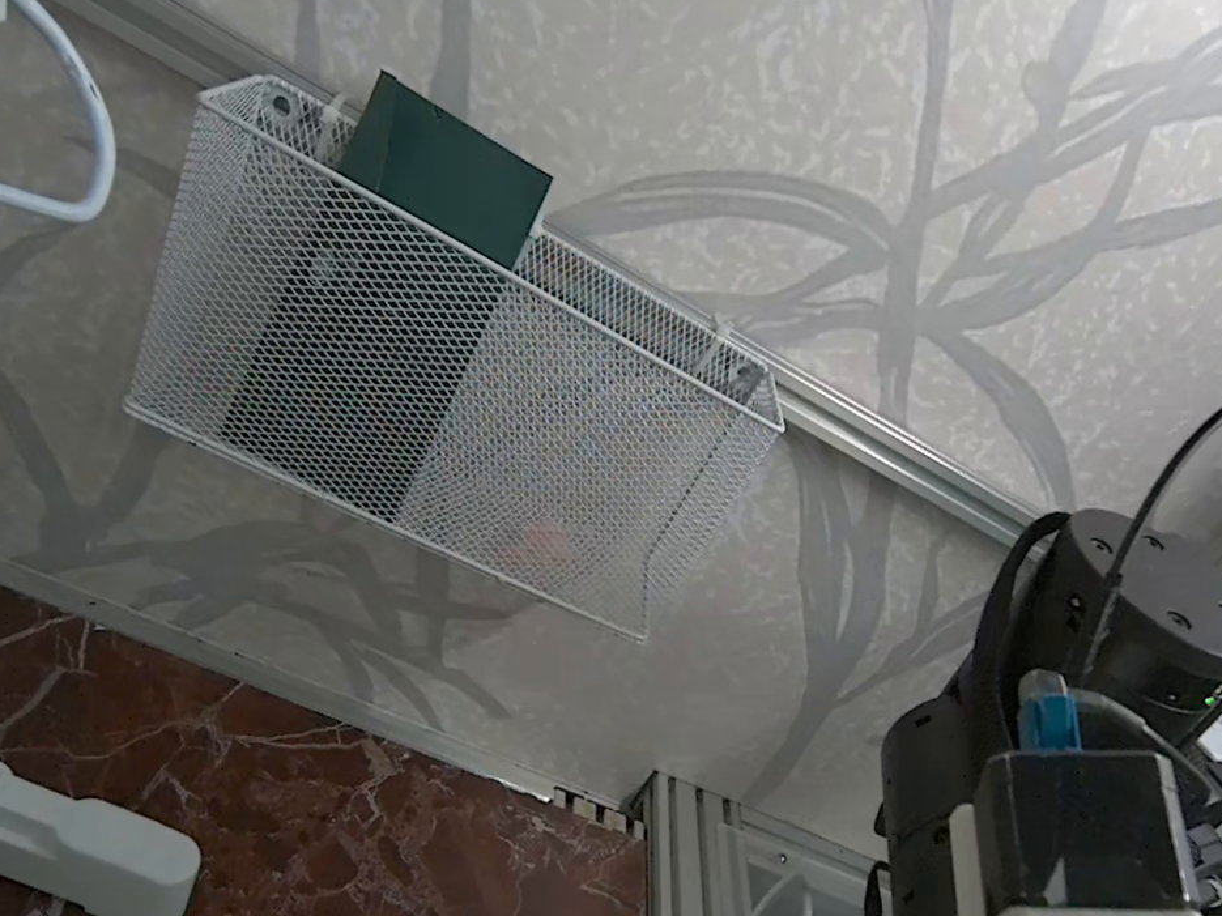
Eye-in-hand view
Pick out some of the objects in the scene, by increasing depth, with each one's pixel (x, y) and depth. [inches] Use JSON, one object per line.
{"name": "dark green book", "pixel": [424, 160], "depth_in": 20.1}
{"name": "white wire basket", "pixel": [553, 426], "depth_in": 21.8}

